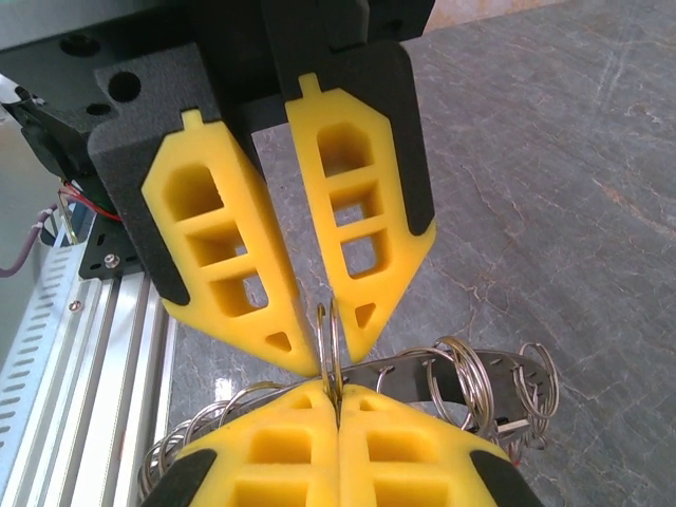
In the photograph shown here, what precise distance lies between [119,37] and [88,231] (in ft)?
1.380

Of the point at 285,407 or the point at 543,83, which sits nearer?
the point at 285,407

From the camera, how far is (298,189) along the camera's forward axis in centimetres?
42.6

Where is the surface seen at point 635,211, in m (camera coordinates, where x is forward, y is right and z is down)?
(0.347, 0.249, -0.033)

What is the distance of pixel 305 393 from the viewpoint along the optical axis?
83 millimetres

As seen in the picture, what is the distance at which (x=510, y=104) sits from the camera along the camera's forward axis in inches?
18.39

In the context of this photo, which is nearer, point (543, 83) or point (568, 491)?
point (568, 491)

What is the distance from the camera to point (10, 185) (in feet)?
1.688

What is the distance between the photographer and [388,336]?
310 mm

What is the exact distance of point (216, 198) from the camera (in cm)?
9.6

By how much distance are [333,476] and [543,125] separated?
465 mm

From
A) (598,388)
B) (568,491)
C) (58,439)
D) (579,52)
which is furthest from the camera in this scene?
(579,52)

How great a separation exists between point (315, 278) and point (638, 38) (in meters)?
0.516

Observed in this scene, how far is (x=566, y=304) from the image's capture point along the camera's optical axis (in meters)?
0.304

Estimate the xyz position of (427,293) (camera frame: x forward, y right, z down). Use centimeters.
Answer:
(32.8, 6.7, 3.4)

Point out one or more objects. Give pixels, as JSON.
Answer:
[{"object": "thin silvery split ring", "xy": [330, 338]}]

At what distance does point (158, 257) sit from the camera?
0.086m

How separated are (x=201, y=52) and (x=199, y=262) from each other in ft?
0.139
